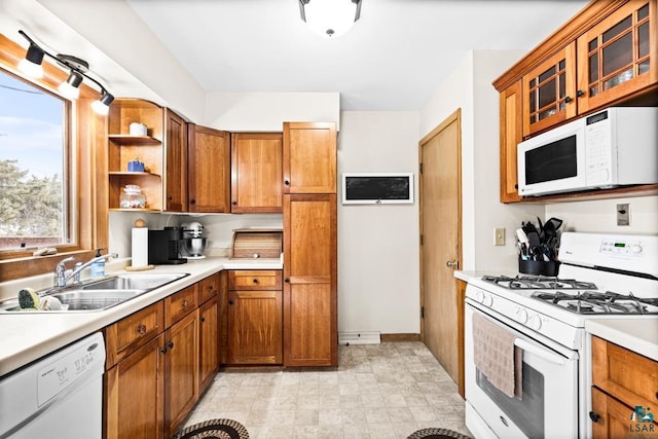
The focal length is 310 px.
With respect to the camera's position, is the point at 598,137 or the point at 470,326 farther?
the point at 470,326

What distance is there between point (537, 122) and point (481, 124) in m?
0.39

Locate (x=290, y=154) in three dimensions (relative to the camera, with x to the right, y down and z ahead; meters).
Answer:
(-0.33, -0.56, 2.70)

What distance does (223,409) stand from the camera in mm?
2119

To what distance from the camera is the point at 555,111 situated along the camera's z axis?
170 cm

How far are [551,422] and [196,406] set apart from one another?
2062 millimetres

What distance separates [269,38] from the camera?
2086mm

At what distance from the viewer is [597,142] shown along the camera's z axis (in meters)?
1.37

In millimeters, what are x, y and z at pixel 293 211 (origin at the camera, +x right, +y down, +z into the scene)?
(-303, -70, 2680)

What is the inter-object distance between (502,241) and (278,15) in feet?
6.68

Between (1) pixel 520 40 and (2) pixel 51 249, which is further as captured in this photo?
(1) pixel 520 40

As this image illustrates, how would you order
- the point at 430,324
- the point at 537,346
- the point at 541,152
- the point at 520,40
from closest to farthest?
the point at 537,346 < the point at 541,152 < the point at 520,40 < the point at 430,324

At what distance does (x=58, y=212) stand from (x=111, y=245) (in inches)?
15.6

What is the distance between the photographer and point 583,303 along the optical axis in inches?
49.9

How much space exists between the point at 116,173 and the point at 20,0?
44.7 inches

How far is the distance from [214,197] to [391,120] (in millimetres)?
2010

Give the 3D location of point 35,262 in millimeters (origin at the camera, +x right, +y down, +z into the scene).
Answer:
(-1530, 225, 1634)

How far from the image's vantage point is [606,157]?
133cm

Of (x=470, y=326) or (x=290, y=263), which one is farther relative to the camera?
(x=290, y=263)

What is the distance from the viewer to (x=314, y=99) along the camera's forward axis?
2.97 meters

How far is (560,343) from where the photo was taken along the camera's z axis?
3.84 ft

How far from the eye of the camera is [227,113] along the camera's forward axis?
2949mm

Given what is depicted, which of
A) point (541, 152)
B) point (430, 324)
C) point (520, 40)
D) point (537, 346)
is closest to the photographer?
point (537, 346)
